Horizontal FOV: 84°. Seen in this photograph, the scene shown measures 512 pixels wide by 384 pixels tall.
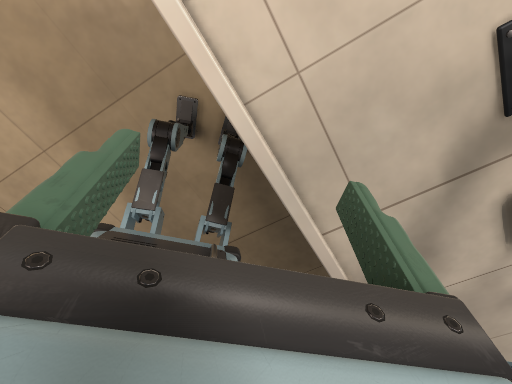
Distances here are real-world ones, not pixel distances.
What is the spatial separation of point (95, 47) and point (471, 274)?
4.913ft

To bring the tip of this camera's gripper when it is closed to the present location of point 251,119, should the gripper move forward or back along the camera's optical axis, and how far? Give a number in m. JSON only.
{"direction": "forward", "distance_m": 0.275}

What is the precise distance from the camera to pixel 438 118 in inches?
17.42

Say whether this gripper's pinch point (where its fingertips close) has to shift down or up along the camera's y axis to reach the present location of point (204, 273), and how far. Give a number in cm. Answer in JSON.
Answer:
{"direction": "down", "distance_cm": 2.8}

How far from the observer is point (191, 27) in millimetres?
356

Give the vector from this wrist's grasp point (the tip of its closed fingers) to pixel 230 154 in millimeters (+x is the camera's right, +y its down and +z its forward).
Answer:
(-78, -111, 764)

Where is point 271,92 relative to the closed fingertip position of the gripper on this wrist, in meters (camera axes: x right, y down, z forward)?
(0.028, -0.136, 0.263)

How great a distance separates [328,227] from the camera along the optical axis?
21.98 inches

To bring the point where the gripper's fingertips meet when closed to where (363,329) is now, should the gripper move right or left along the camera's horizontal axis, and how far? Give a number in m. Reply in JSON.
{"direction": "right", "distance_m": 0.028}

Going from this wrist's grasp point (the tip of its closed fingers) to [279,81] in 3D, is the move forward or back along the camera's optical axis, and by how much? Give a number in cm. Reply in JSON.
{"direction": "forward", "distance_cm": 25.5}

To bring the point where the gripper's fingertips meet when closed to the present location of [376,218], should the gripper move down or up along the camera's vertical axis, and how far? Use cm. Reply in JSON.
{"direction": "down", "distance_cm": 2.2}

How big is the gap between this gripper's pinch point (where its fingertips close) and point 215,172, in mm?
1376

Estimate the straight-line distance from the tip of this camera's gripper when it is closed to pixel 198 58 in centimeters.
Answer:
28.8

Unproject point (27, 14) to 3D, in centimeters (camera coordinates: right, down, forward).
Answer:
(-89.6, -69.6, 111.0)

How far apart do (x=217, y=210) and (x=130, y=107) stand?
2.629 ft

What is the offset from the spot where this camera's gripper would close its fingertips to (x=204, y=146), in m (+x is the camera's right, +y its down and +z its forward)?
(-0.254, -0.219, 1.274)

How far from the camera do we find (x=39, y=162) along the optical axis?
1.456 meters

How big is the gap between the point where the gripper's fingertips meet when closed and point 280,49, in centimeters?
29.9

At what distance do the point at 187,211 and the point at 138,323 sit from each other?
1.642 m

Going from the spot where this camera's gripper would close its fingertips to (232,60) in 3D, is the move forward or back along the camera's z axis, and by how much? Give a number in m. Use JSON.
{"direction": "forward", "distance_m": 0.239}
